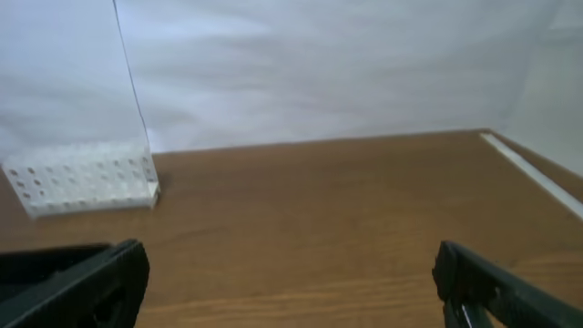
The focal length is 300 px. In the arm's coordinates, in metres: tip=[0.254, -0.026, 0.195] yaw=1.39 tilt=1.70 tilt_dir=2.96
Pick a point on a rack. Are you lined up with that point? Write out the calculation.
Rack: at (86, 178)
Where the gripper would land, going straight down: below the image
Error right in the image ~ -0.323 m
Error up in the image ~ 0.280 m
Image right, in the arm's axes = (cos(yaw), sin(yaw)) = (cos(1.39), sin(1.39)) = (0.180, 0.984)
Image up, in the arm's axes = (-sin(yaw), cos(yaw)) = (-0.984, 0.180)
Move = error right * image right + error up * image up = -0.323 * (0.180, 0.984) + 0.280 * (-0.984, 0.180) = (-0.334, -0.267) m
Goal = tip + move = (0.254, -0.026) + (-0.334, -0.267) = (-0.080, -0.293) m
Distance to move = sqrt((-0.334)**2 + (-0.267)**2) = 0.428 m
Lined up (within 0.02 m)? 0.428 >= 0.02, so no
